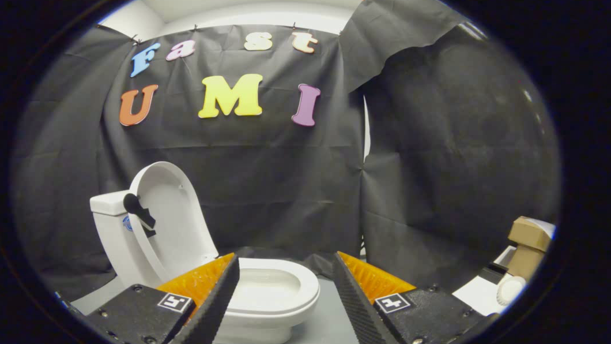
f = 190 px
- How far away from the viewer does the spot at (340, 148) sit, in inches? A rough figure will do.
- 44 inches
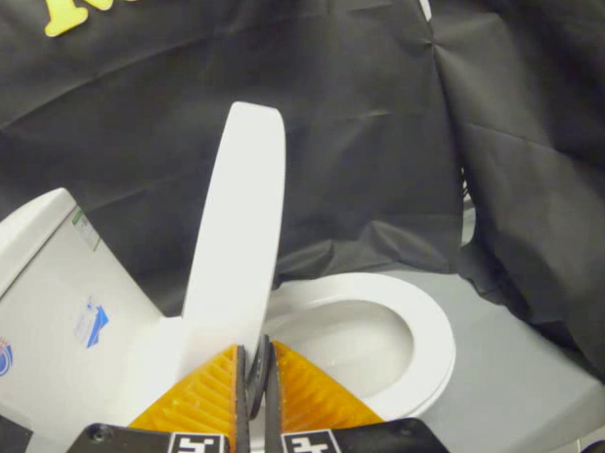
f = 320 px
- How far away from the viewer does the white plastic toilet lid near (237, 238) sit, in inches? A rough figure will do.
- 5 inches
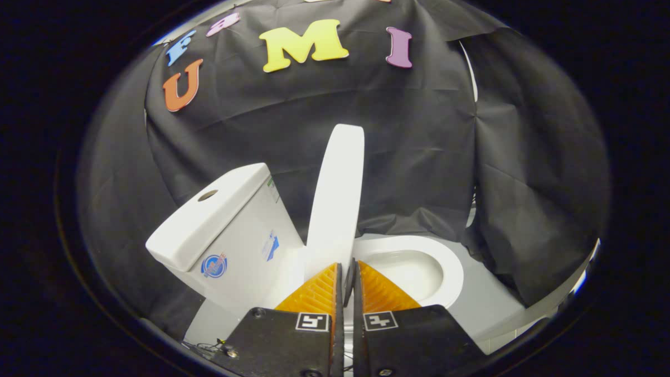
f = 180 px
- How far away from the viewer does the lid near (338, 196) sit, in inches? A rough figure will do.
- 5 inches
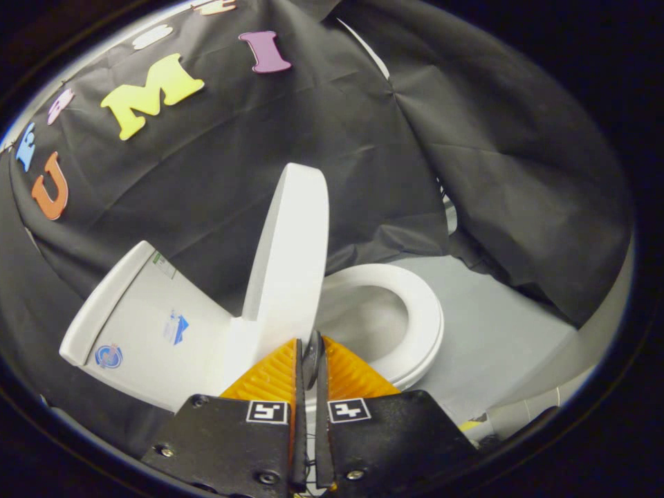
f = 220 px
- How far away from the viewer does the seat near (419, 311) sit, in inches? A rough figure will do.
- 15 inches
